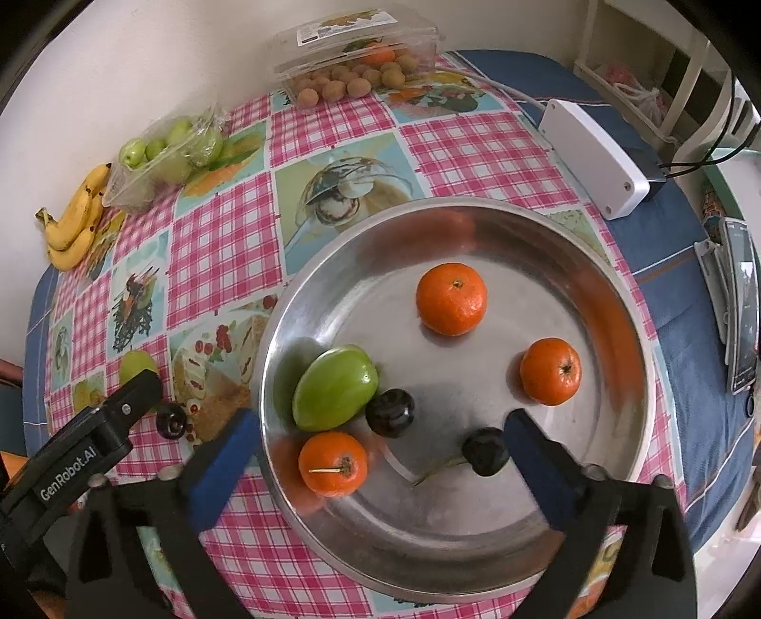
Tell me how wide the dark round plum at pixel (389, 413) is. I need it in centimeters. Approximately 2.6cm.
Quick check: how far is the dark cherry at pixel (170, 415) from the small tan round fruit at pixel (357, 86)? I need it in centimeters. Approximately 35.7cm.
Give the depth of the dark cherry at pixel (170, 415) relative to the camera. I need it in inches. Approximately 6.6in.
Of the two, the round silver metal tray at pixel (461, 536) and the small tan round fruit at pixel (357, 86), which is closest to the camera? The round silver metal tray.
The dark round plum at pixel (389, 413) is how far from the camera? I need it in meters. Approximately 0.143m.
